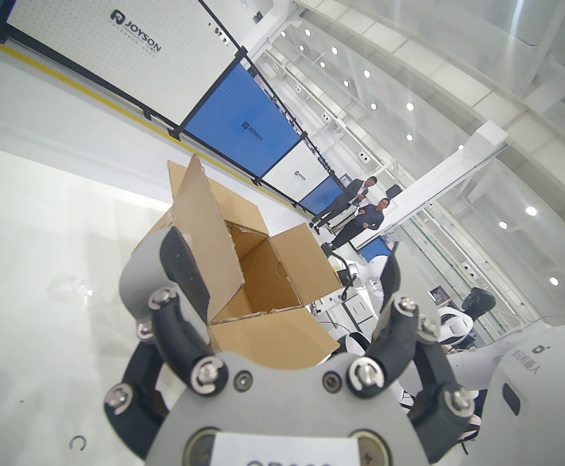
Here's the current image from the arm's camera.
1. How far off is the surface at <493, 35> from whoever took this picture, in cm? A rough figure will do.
372
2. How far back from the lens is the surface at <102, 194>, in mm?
459
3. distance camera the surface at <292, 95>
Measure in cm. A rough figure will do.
669
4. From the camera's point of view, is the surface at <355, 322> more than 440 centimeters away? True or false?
False
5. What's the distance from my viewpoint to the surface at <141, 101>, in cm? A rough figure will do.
199
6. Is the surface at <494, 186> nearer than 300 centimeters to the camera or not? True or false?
False
